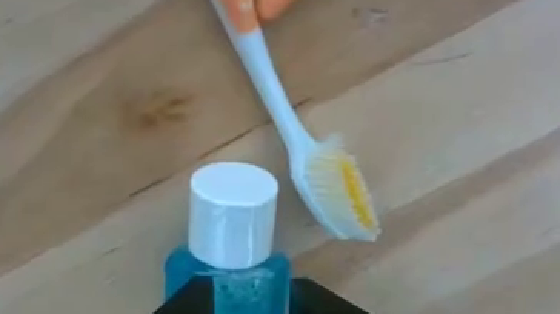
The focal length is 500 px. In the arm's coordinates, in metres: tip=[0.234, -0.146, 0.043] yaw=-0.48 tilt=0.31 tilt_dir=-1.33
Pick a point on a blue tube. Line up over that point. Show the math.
Blue tube: at (231, 297)
Going straight down, the gripper lands at: (237, 256)
Error right in the picture ≈ -0.003 m
Error up in the picture ≈ -0.009 m
Picture right, in the arm's axes = (cos(yaw), sin(yaw)) = (cos(-0.48), sin(-0.48)) = (0.887, -0.462)
Picture up, in the arm's axes = (-sin(yaw), cos(yaw)) = (0.462, 0.887)
Move = error right * picture right + error up * picture up = -0.003 * (0.887, -0.462) + (-0.009) * (0.462, 0.887) = (-0.007, -0.007) m
Goal = tip + move = (0.234, -0.146) + (-0.007, -0.007) = (0.227, -0.153) m
Distance to move = sqrt((-0.007)^2 + (-0.007)^2) = 0.010 m
Lined up to begin with (within 0.02 m)? 0.010 < 0.02, so yes
